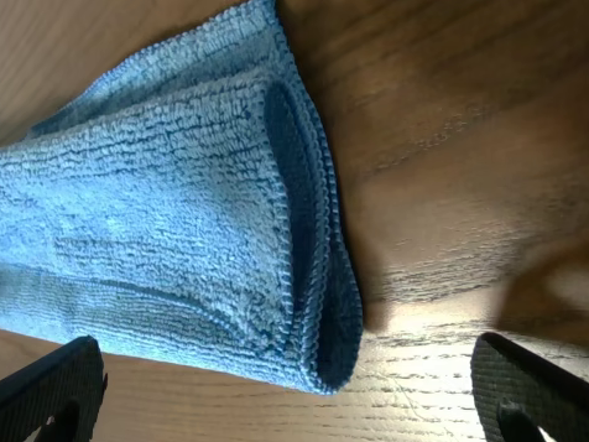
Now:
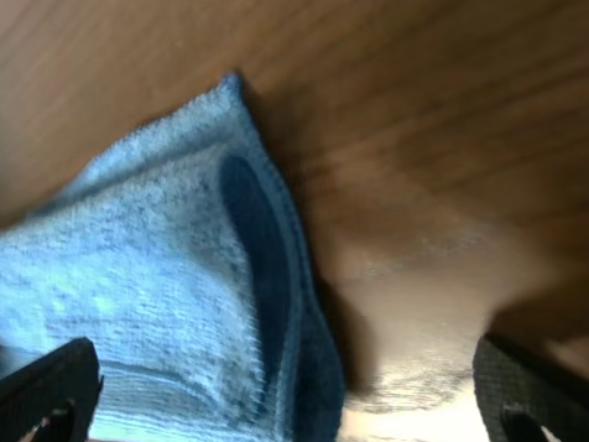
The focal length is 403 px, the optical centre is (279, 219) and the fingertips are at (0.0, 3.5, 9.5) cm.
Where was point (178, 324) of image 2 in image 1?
[199, 252]
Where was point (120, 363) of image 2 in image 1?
[133, 284]
